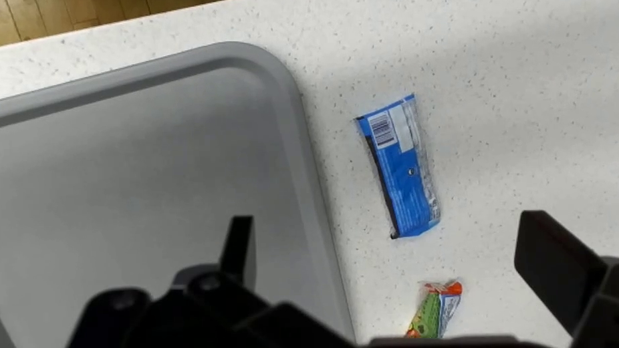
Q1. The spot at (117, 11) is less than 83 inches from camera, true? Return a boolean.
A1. True

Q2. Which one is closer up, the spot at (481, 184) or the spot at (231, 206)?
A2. The spot at (231, 206)

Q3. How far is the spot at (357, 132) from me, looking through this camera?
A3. 17.2 inches

